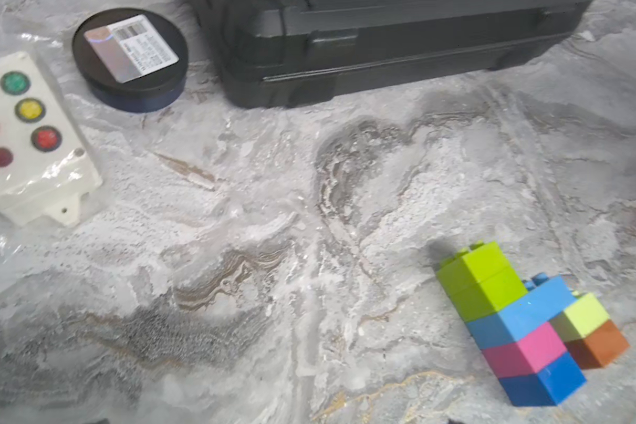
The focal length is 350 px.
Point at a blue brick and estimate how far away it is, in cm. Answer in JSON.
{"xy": [500, 329], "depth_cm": 22.2}
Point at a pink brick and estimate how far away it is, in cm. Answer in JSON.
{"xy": [524, 357], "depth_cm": 21.3}
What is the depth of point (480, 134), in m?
0.319
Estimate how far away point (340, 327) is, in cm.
22.9
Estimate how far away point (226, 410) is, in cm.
19.9
